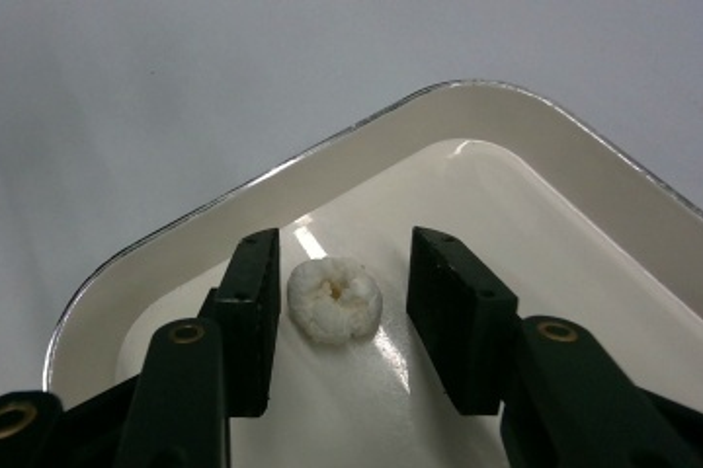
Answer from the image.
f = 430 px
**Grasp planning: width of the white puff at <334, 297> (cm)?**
roughly 2.3 cm

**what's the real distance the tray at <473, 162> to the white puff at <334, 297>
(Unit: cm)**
roughly 6.5 cm

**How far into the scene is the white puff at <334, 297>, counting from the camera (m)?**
roughly 0.103 m

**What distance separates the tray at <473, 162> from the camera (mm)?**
roughly 132 mm

